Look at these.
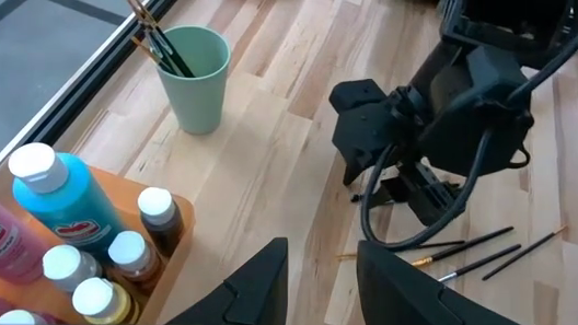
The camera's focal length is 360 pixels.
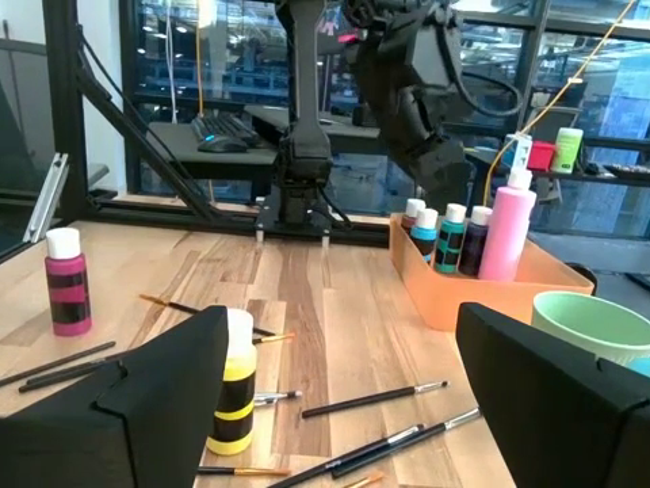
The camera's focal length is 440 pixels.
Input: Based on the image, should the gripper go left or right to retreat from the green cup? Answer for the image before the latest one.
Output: Right
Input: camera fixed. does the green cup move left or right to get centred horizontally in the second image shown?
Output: Left
